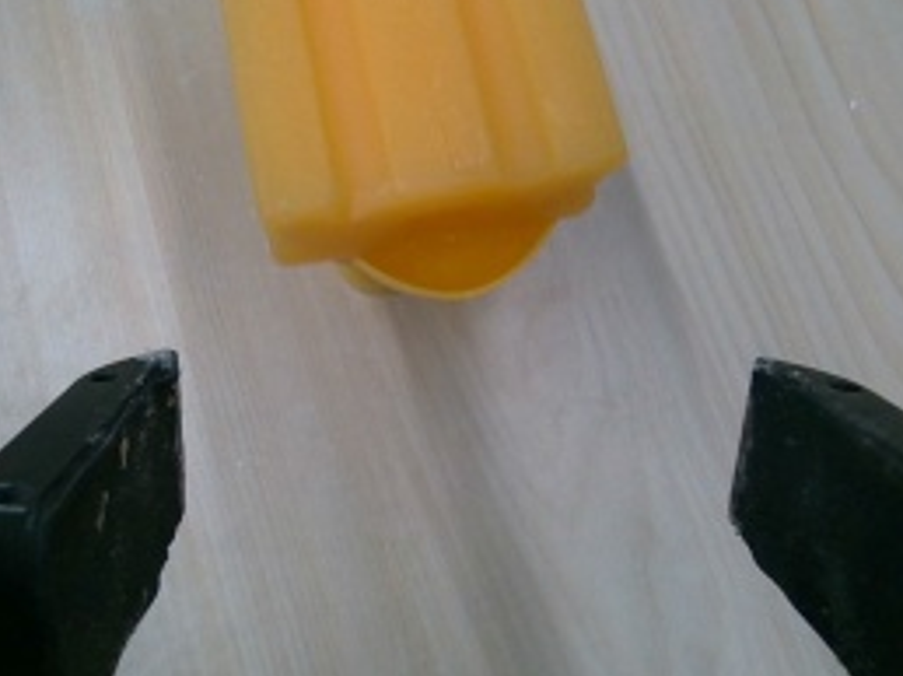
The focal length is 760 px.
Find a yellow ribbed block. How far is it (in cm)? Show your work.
Pixel: (432, 134)
Opposite edges: (242, 125), (601, 63)
Apparent size = √((601 − 242)² + (125 − 63)²) = 364 px
Physical size ≈ 7.1 cm
Depth = focal length × physical size / apparent size = 760 × 7.1 / 364 = 14.8 cm
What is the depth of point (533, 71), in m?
0.146
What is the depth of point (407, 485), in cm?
21.4
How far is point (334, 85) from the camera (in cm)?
14.5
